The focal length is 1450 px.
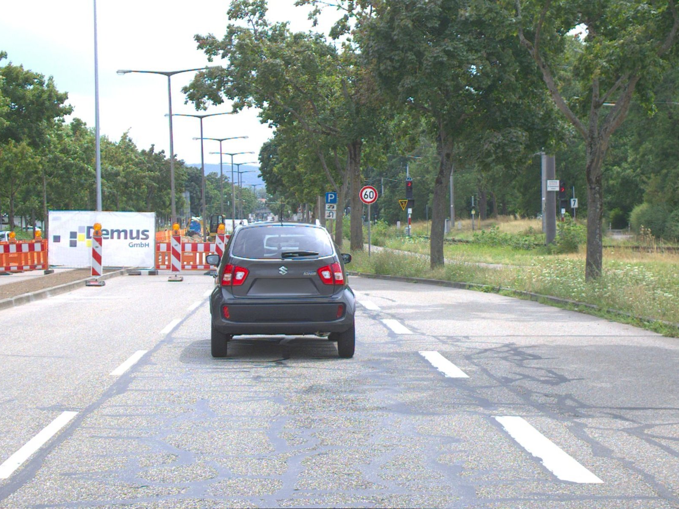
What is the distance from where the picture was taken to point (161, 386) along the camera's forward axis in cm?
1370

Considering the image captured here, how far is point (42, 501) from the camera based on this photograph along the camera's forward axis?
8.08 m

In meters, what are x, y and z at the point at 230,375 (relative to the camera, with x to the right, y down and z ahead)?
(-1.11, 1.23, 14.85)

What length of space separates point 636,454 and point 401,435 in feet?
5.71

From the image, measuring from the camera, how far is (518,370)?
15607 mm

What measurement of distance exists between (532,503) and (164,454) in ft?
8.74

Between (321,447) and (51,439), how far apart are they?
1940mm

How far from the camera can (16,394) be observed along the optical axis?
13054 millimetres

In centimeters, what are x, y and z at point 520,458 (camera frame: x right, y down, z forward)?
(121, 135, 971)

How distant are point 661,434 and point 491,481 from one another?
2.66 meters

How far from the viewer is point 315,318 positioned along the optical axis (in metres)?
15.6

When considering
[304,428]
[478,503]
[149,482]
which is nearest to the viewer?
[478,503]

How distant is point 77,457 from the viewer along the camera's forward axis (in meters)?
9.51

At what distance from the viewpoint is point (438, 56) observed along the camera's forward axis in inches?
1516

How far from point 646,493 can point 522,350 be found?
9.48 meters

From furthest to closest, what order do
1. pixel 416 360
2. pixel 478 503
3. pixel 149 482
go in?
1. pixel 416 360
2. pixel 149 482
3. pixel 478 503

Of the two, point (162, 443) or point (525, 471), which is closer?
point (525, 471)

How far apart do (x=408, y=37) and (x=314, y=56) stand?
12.0 meters

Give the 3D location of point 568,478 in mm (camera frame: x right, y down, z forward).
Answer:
(1404, 1365, 8945)

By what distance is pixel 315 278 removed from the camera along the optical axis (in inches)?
614

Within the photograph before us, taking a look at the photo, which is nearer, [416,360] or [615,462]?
[615,462]

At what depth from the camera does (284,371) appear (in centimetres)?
1525
